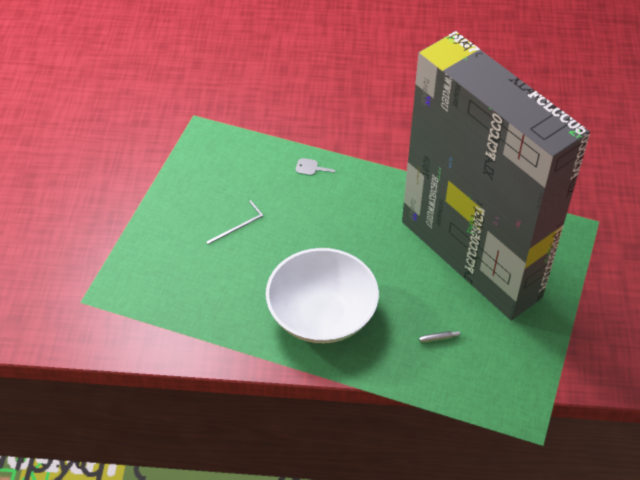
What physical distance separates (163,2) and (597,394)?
881 millimetres

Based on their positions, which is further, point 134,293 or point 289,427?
point 289,427

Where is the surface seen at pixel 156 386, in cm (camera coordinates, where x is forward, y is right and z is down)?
(124.1, -19.0, 17.0)

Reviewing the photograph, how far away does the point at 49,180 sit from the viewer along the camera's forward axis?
140.8 cm

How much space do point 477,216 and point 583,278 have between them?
18.9cm

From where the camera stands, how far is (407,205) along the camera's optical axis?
1330 mm

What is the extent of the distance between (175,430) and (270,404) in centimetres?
19.0

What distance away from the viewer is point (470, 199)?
1207 millimetres

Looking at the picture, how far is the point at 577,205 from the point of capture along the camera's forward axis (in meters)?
1.384

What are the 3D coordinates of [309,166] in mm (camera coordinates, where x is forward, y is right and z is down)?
(1421, -14, -98)

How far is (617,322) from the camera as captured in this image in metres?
1.271

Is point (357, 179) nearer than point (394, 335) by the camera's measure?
No

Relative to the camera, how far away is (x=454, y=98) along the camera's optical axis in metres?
1.131

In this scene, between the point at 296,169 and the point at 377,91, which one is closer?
the point at 296,169

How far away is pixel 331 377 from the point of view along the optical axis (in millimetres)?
1222

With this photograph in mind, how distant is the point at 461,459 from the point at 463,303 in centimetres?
81.5

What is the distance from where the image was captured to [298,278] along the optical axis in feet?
4.230
